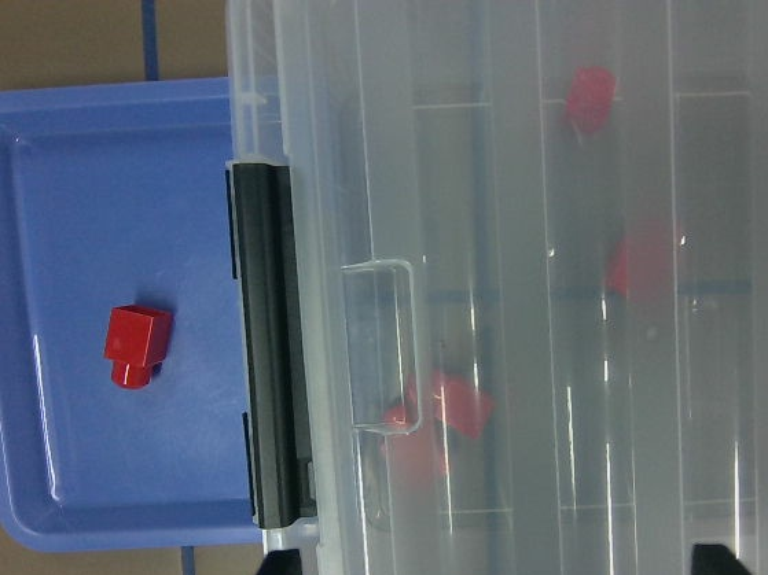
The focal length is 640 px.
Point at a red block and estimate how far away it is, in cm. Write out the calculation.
Position in the image: (136, 342)
Edge pixels: (129, 389), (143, 306)
Size in pixels = √((143 - 129)² + (389 - 306)²) = 84 px
Physical size ≈ 6.1 cm
Depth = focal length · physical size / size in pixels = 640 · 6.1 / 84 = 46.5 cm
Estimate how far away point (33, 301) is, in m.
0.482
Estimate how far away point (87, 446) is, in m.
0.493
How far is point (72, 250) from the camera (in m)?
0.478
